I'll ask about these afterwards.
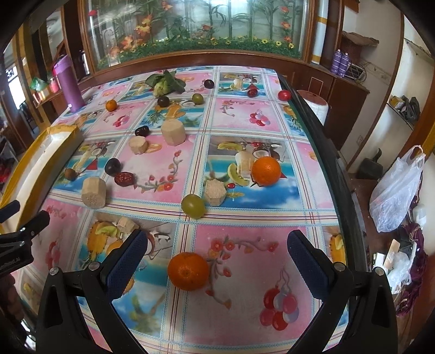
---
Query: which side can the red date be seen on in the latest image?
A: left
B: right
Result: A
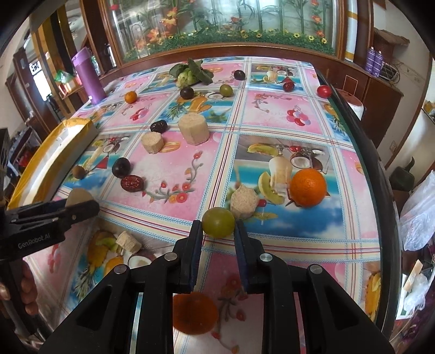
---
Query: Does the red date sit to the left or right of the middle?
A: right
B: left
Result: B
